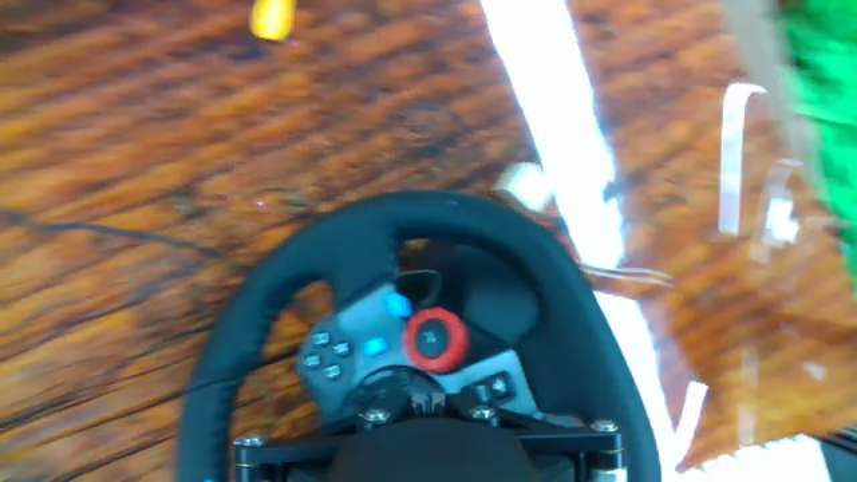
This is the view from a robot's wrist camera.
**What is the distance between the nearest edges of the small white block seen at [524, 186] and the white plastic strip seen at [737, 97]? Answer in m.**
Around 0.14 m.

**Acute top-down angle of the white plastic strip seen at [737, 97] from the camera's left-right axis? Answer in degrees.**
Around 81°.

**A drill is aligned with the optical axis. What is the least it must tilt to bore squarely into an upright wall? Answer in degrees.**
Around 86°.

